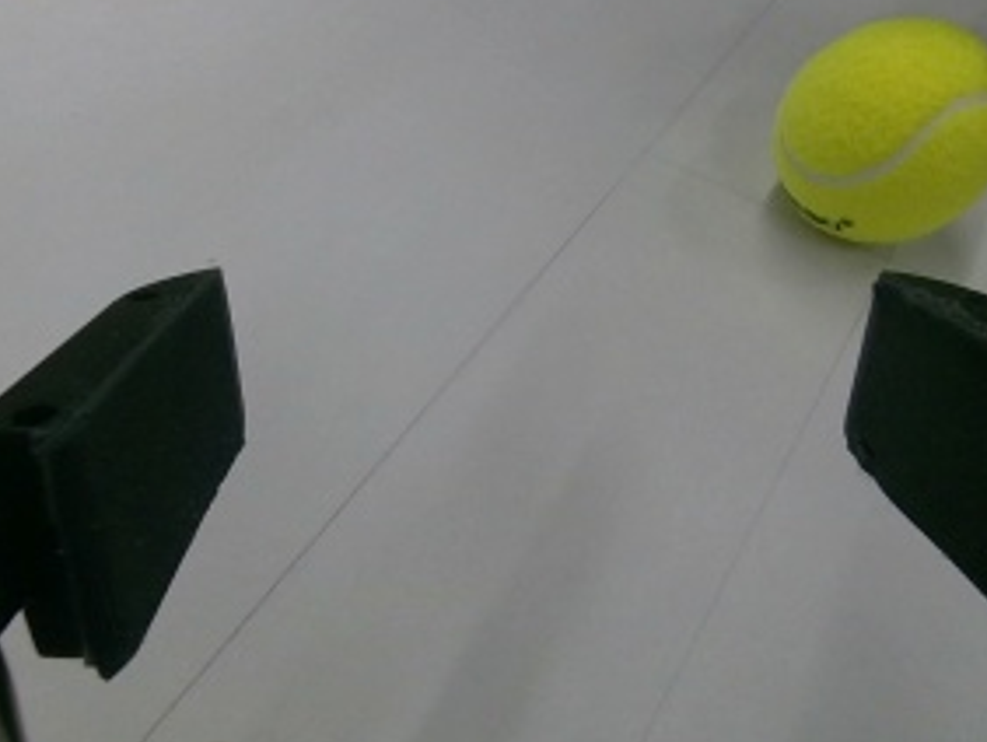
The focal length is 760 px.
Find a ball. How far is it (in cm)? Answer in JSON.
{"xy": [890, 127], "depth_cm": 20.9}
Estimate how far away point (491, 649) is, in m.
0.179
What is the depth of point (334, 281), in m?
0.242
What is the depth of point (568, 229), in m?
0.258
